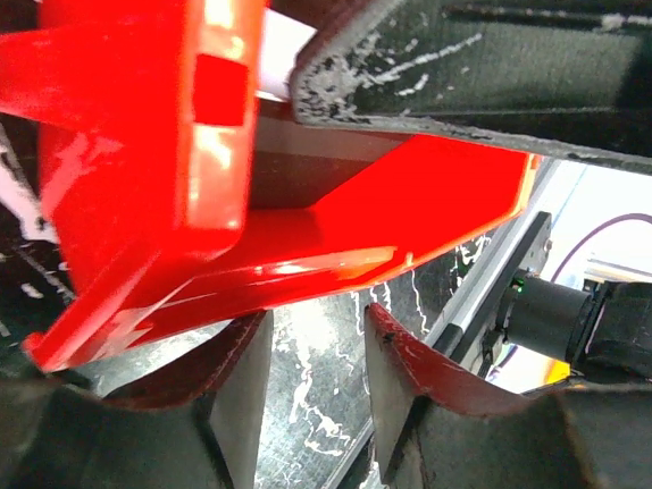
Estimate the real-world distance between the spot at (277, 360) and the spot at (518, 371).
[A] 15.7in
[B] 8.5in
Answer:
A
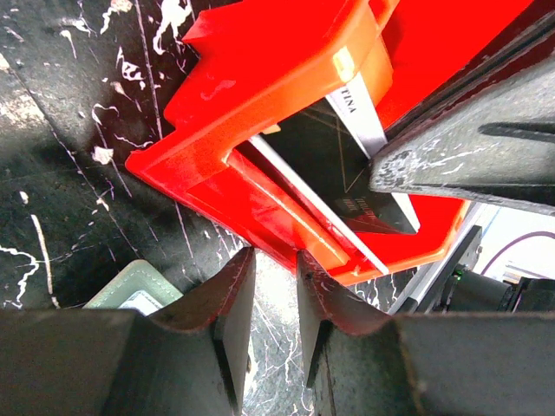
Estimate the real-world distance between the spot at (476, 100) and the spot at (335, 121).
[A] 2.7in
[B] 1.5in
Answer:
B
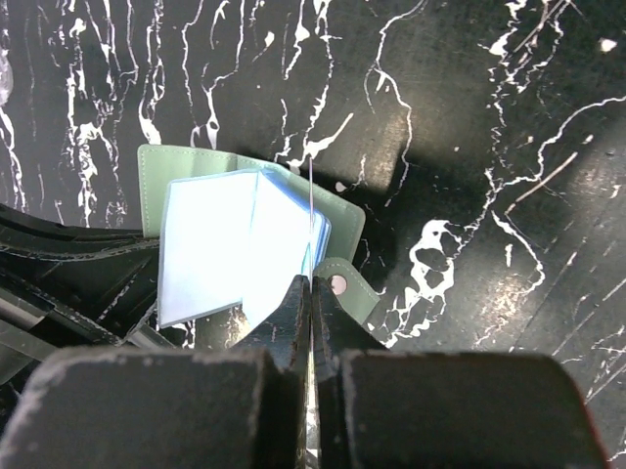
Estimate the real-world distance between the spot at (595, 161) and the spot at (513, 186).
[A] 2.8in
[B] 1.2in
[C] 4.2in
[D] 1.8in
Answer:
B
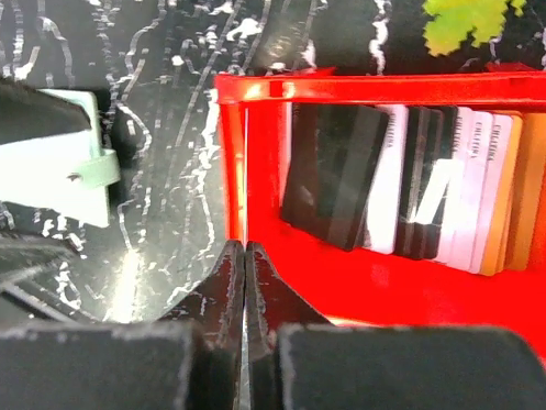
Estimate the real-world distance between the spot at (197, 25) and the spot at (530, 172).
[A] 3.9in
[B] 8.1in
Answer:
B
